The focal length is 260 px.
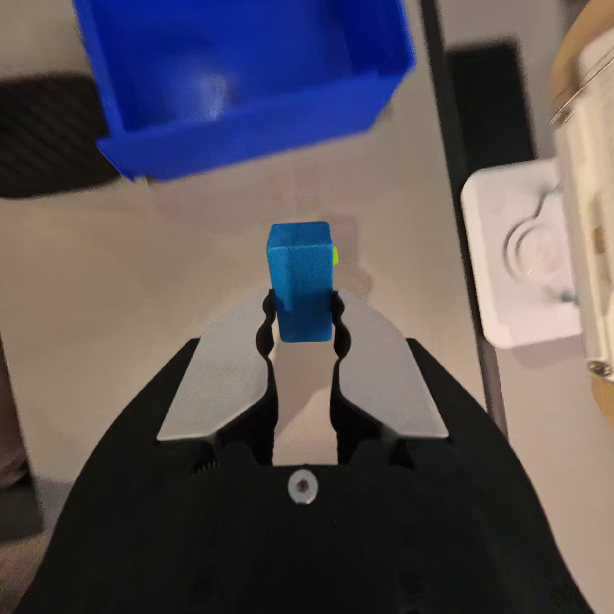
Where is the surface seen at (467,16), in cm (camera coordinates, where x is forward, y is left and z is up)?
(32.5, -20.2, 36.7)

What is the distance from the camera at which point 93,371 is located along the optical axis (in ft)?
1.04

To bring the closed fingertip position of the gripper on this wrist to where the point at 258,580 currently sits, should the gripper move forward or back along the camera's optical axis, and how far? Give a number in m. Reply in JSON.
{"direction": "back", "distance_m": 0.106}

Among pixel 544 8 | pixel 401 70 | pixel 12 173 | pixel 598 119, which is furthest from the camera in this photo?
pixel 544 8

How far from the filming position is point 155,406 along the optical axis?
7.0cm

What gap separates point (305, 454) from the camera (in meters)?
0.33

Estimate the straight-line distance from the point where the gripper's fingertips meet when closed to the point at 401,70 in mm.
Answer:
242

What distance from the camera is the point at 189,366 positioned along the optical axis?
83 millimetres

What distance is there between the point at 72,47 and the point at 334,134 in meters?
0.33

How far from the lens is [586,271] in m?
0.19

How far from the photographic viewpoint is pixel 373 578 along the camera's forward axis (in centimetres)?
4.0

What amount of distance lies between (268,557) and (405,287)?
32.2 cm

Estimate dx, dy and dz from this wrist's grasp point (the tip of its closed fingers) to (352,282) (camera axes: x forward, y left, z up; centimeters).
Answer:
(18.0, -5.9, 2.4)

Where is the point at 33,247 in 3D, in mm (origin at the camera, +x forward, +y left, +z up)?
(309, 328, 72)

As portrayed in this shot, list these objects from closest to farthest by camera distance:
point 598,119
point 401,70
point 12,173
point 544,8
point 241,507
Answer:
point 241,507 → point 598,119 → point 401,70 → point 12,173 → point 544,8

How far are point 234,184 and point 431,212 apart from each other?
0.25 m

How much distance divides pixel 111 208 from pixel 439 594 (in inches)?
16.07

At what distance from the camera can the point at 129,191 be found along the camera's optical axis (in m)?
0.31

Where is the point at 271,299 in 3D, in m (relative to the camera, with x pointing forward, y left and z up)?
(0.122, 0.017, 0.004)

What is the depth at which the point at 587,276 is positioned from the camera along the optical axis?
0.19 metres

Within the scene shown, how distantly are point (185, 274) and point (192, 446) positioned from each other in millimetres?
293

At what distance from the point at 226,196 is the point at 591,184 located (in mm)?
335

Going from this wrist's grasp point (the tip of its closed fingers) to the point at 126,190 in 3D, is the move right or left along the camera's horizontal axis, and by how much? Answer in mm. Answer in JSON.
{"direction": "left", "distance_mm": 217}

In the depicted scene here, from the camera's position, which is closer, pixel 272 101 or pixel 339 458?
pixel 272 101

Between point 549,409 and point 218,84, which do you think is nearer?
point 218,84

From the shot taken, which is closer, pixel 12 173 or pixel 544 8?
pixel 12 173

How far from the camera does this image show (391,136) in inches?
12.74
